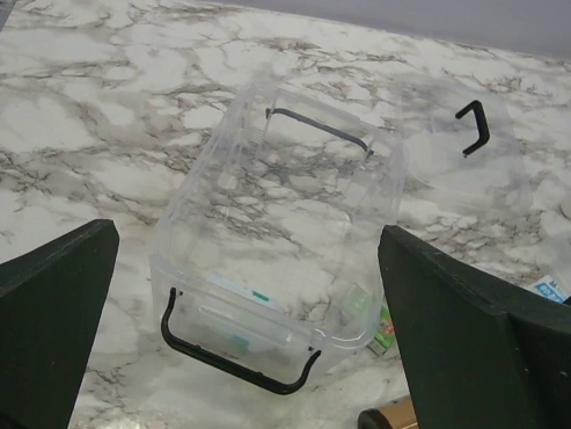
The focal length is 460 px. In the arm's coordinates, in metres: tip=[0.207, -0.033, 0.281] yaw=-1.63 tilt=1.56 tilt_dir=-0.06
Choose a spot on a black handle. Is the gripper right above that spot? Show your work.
Black handle: pixel (196, 353)
Spot straight below the gripper: (184, 417)
Error right in the image ≈ 0.003 m
Error up in the image ≈ 0.044 m
Image right, in the arm's axes = (cos(yaw), sin(yaw)) = (cos(-1.63), sin(-1.63)) = (-0.059, -0.998)
Image up, in the arm's axes = (-sin(yaw), cos(yaw)) = (0.998, -0.059)
Move = error right × image right + error up × image up = 0.003 × (-0.059, -0.998) + 0.044 × (0.998, -0.059) = (0.044, -0.006) m
New position = tip + move = (0.207, -0.033) + (0.044, -0.006) = (0.251, -0.039) m
Length of the move = √(0.044² + (-0.006)²) = 0.044 m
Lined up (within 0.02 m)? 0.044 ≥ 0.02, so no
